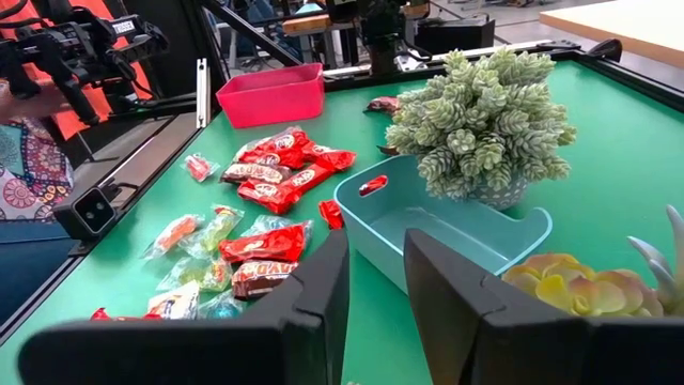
Counting items across the picture from one side, which side, left or right, should you count from for the brown candy bar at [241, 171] to be counted before the green spiky plant? Format: JSON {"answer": "left"}
Would a robot be mistaken if it reported that the green spiky plant appears right of the brown candy bar in the camera image? Format: JSON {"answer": "no"}
Which side edge, left or right, would the pale blue basket at [495, 240] leave the frame through if it took the shortest horizontal path out? Format: JSON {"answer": "right"}
At a constant speed, which of the green spiky plant or the brown candy bar would the camera reach later if heading straight for it? Format: JSON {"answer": "the brown candy bar"}
Was the camera aimed too far right to have the pale blue basket at [495, 240] centred? Format: JSON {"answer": "no"}
